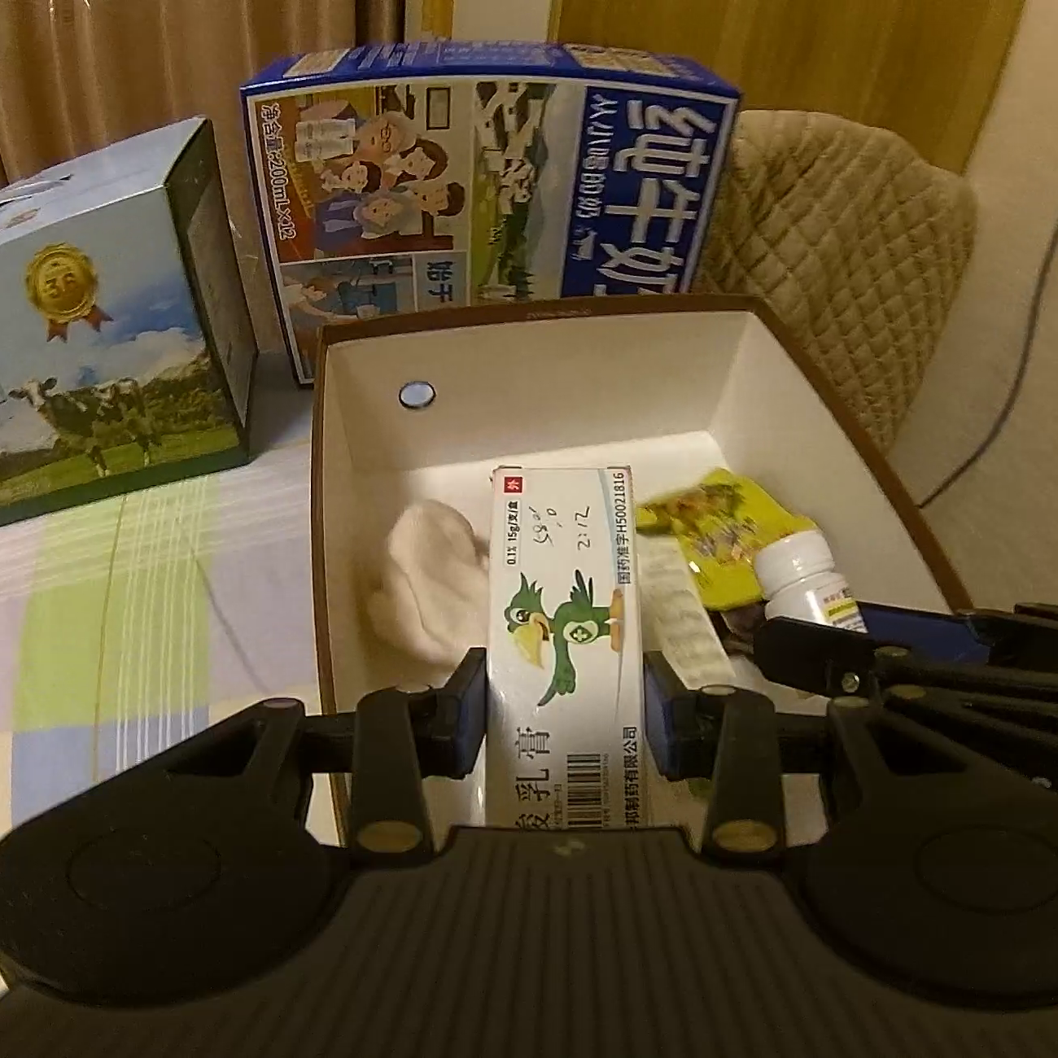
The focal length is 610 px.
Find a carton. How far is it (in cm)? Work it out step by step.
Location: (564, 662)
Edges: (488, 649), (641, 647)
Span in pixels = √((641 - 488)² + (649 - 647)²) = 153 px
Physical span ≈ 3.7 cm
Distance = focal length · physical span / span in pixels = 610 · 3.7 / 153 = 14.8 cm
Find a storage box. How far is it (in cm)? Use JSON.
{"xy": [428, 174], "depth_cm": 29.4}
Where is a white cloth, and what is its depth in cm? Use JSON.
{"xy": [428, 608], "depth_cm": 25.8}
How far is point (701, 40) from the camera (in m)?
0.34
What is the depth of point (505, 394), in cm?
33.7
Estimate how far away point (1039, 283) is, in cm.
46.8
